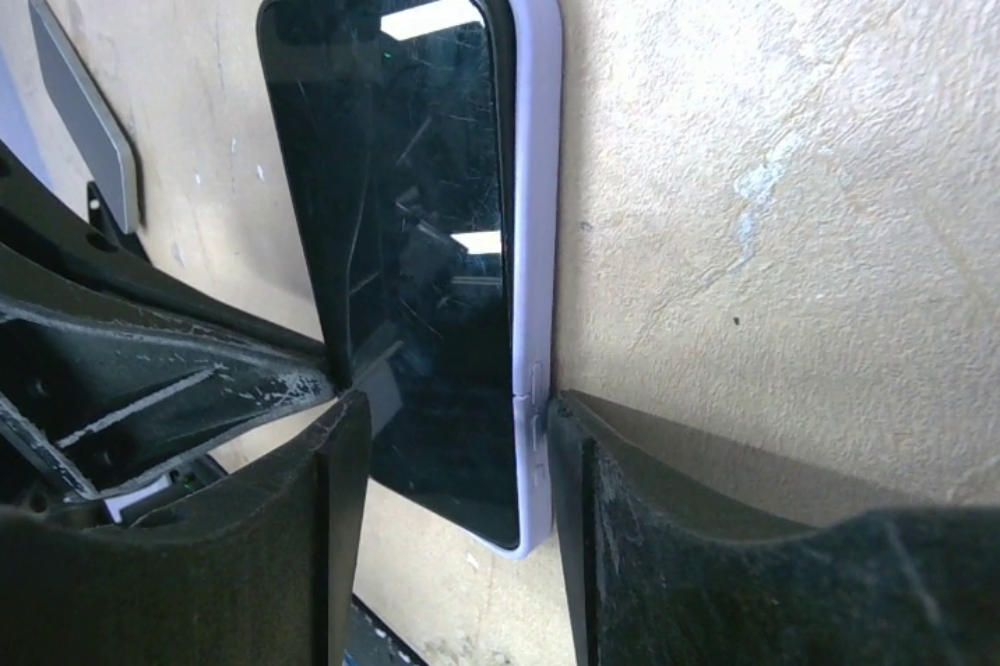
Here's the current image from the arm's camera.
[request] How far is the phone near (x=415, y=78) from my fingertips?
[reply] 2.9 inches away.
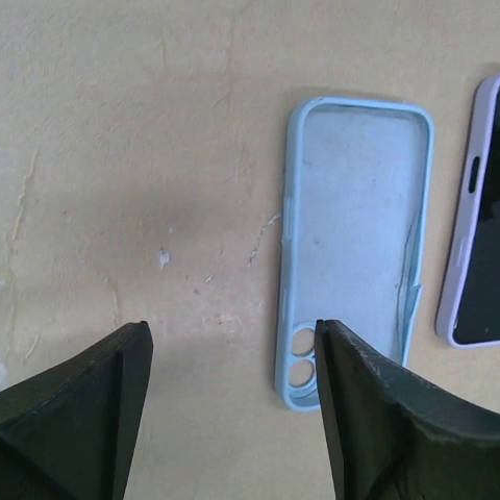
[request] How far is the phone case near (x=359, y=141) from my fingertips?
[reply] 4.6 inches away.
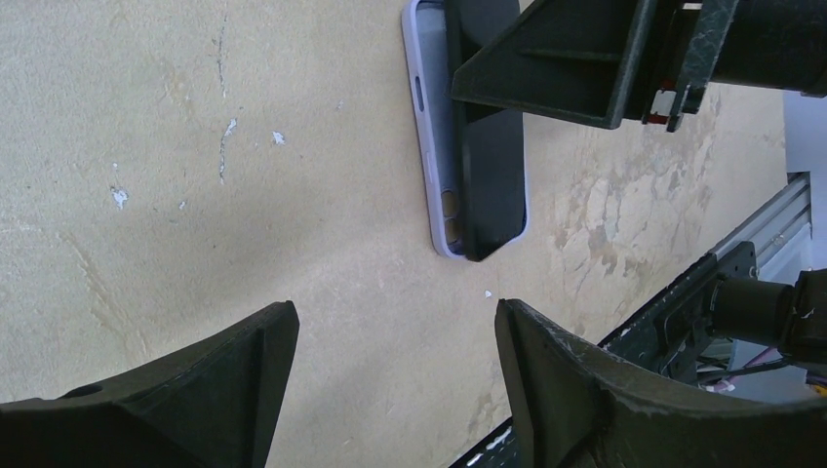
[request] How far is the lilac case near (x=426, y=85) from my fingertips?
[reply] 5.5 inches away.
